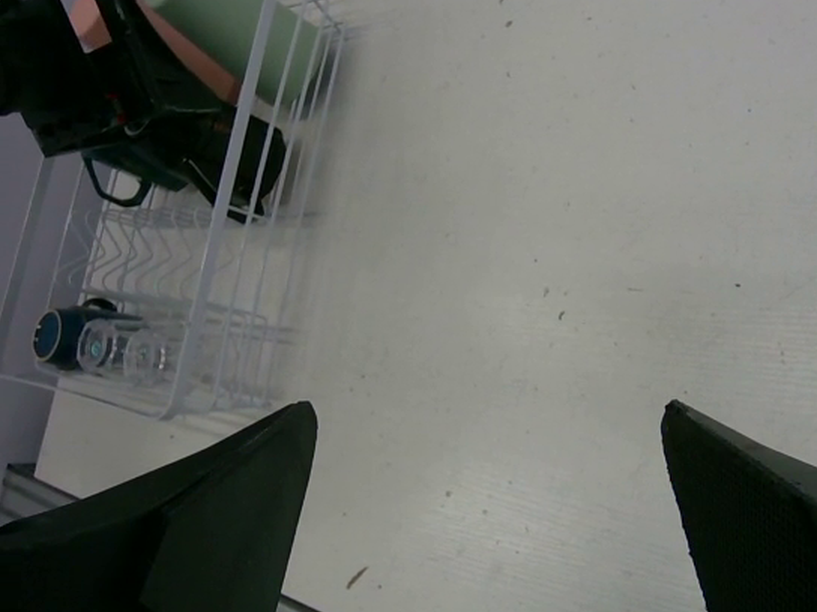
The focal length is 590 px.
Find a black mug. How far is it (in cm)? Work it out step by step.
Location: (59, 329)
Opposite edges: (38, 358), (110, 301)
Size in pixels = √((110 - 38)² + (358 - 301)²) = 92 px
Real size ≈ 9.0 cm
Depth = focal length × real size / size in pixels = 590 × 9.0 / 92 = 57.7 cm
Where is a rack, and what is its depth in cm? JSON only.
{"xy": [209, 279], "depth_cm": 44.5}
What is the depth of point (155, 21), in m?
0.54
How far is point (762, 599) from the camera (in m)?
0.10
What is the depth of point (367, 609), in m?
0.44
